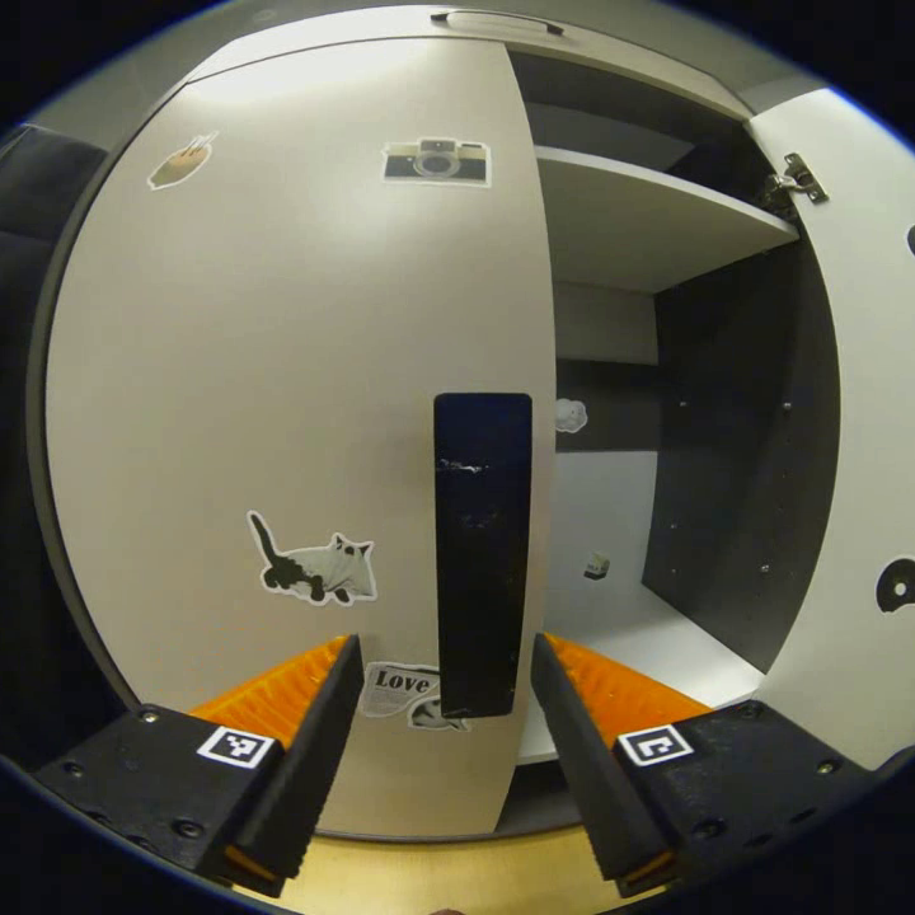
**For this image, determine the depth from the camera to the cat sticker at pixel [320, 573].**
165 mm.

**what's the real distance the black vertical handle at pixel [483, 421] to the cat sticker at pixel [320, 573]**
106 mm.

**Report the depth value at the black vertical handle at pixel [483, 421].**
117 mm.

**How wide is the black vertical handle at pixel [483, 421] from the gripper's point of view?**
28 mm.

